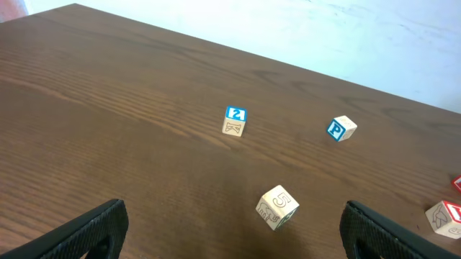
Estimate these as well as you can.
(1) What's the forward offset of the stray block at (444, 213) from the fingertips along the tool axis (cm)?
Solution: 13.9 centimeters
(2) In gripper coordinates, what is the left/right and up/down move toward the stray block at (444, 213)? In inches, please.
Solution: 10.2 inches to the right and 5.6 inches down
